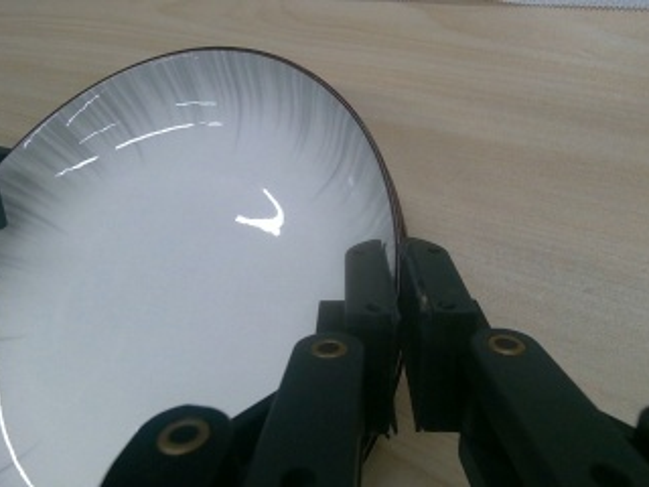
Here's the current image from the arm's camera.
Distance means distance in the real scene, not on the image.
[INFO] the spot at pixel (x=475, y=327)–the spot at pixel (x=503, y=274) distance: 8.2 cm
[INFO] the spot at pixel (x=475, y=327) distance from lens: 7.4 cm
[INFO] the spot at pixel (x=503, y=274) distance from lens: 14.8 cm
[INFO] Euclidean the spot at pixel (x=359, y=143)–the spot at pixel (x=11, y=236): 15.7 cm
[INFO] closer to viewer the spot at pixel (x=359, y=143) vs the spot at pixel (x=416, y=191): the spot at pixel (x=359, y=143)
